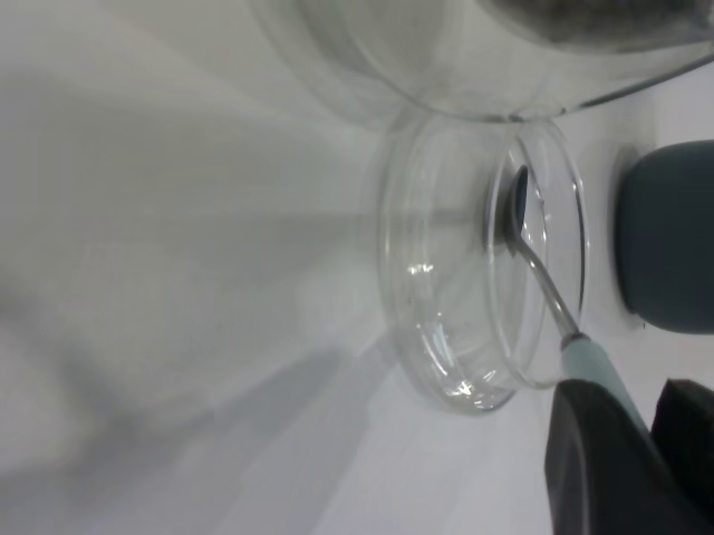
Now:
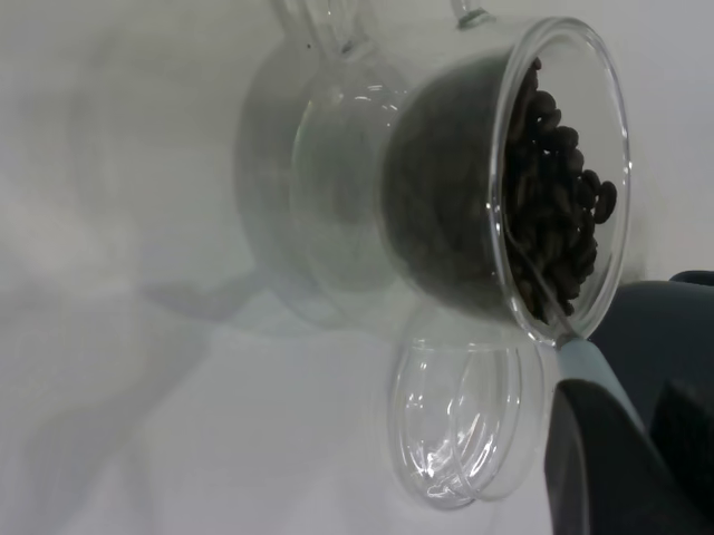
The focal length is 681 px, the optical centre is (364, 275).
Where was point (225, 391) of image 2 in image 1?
[210, 175]
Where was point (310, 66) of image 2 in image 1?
out of view
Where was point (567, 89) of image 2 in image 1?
out of view
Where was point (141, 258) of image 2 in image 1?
out of view
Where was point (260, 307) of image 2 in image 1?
[250, 53]
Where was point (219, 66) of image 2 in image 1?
out of view
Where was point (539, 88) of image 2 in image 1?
out of view
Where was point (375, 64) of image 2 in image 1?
out of view
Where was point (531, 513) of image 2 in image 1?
hidden
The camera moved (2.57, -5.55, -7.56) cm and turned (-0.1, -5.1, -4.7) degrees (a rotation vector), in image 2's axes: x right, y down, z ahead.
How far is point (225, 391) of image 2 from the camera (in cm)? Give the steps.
Same point in image 1: (210, 175)
Lens distortion: small
Corrected for the turn = (210, 175) rotated by (0.1, 5.1, 4.7) degrees = (281, 166)
Disparity in y = 166 - 391 = -225 px
Pixels from centre = 166 - 275 = -109 px
Depth = (focal length * move down - pixels from centre * move ahead) / disparity = (681 * (-5.55) - (-109) * (-7.56)) / (-225) = (-3779.55 - 824.04) / (-225) = -4603.59 / (-225) = 20.5 cm
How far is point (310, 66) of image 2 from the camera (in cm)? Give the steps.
Same point in image 1: out of view, so can't triangulate
Depth ~ 22.4 cm
